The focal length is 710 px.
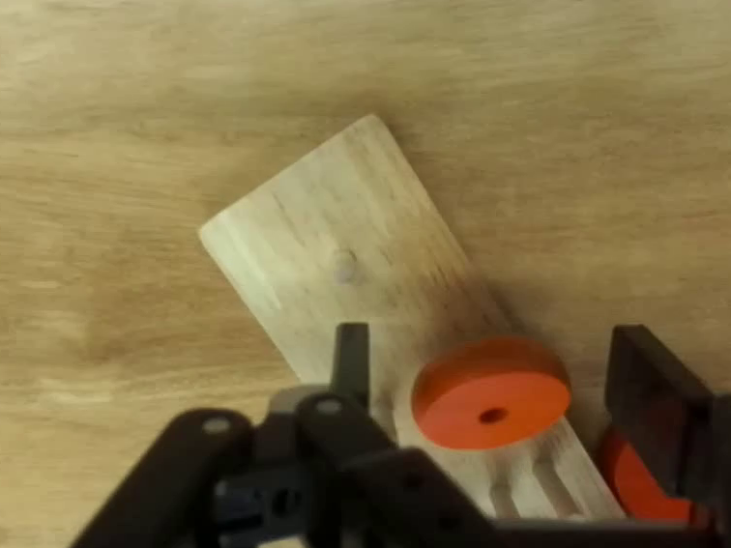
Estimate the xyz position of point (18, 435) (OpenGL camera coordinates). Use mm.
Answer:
(-97, -45, -197)

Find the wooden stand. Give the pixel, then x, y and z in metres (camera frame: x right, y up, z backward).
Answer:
(357, 210), at (-0.002, 0.016, -0.177)

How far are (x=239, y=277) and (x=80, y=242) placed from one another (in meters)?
0.045

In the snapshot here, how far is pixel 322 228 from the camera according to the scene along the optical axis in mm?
178

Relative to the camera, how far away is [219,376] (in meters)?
0.197

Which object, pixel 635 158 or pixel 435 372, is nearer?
pixel 435 372

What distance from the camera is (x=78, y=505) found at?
204 mm

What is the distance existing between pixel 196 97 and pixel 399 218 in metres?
0.060

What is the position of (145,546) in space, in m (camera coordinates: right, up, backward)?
(-0.027, -0.034, -0.088)

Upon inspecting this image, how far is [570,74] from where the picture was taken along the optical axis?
184 mm

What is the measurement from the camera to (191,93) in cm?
17.9

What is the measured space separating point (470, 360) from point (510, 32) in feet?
0.276

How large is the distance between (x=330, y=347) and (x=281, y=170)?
1.89 inches

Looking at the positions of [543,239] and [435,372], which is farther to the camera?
[543,239]

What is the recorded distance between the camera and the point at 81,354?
19.3cm

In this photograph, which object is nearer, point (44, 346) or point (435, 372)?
point (435, 372)

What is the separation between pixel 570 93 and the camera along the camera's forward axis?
0.185m

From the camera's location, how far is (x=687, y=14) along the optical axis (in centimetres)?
18.3
